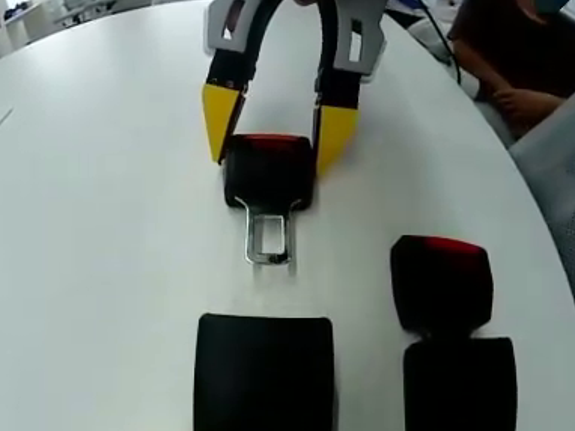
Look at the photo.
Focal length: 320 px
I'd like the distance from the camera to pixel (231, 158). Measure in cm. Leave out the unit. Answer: 18.6
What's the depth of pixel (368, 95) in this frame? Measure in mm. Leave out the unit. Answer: 284
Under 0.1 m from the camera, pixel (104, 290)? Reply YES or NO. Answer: NO
